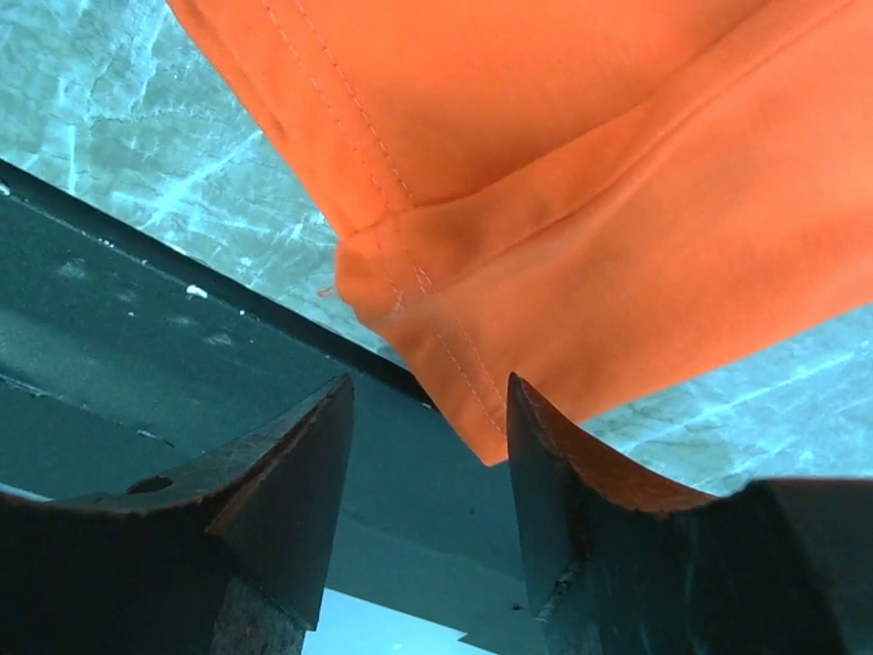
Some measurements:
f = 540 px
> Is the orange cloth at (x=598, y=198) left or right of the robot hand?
right
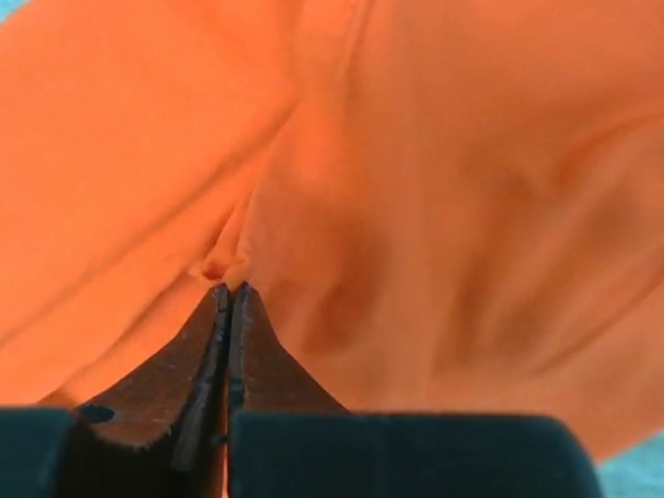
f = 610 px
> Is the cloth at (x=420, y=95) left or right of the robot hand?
right
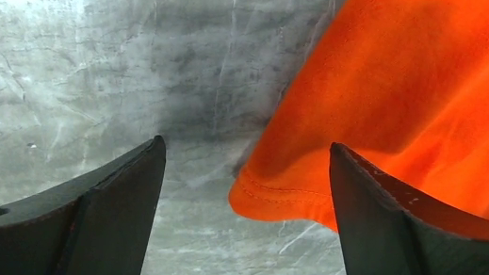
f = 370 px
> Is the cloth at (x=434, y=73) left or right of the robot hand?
right
